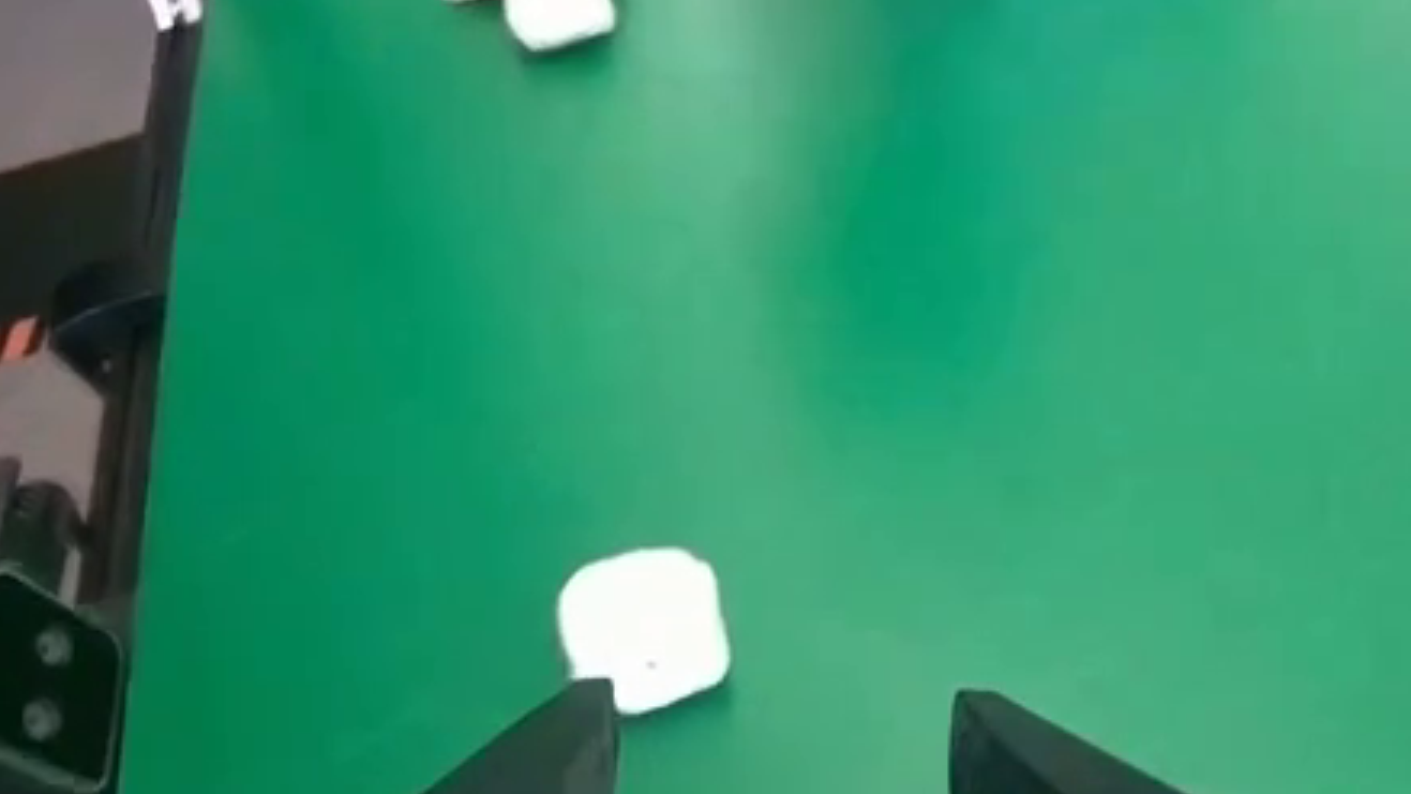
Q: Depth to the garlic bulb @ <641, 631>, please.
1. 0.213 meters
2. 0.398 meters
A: 1
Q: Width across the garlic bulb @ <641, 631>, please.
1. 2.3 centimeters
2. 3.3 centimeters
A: 2
